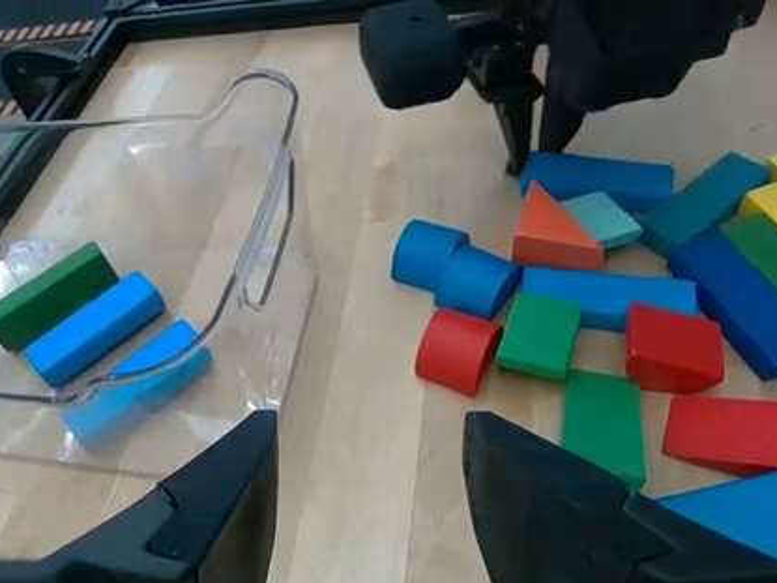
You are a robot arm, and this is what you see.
### The gripper's maximum opening is 0.52in. Is the short blue block at 109,319 narrow enough to go between the fingers?
Nope

### Identify the direction, left or right, in which the long green block at 34,308 must move to be horizontally centred in the picture.
Right

### Is it left or right that the short blue block at 109,319 needs to move in order to be horizontally centred in the image?
Right

